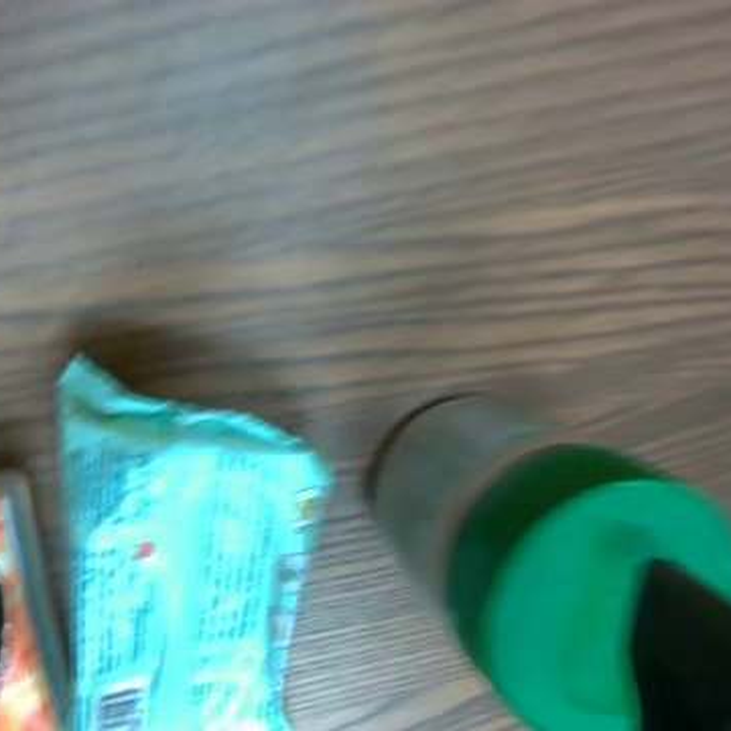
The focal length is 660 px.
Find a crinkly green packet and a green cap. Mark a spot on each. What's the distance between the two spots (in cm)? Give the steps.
Crinkly green packet: pixel (195, 486), depth ≈ 17.7 cm
Green cap: pixel (565, 530), depth ≈ 13.8 cm
Offset in the image plane ≈ 8.4 cm
Depth offset = 17.7 - 13.8 = 3.9 cm
Total distance = √(offset in the image plane² + depth offset²) = √(8.4² + 3.9²) = 9.3 cm
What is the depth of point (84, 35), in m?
0.18
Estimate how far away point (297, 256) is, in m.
0.20
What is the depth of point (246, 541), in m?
0.18
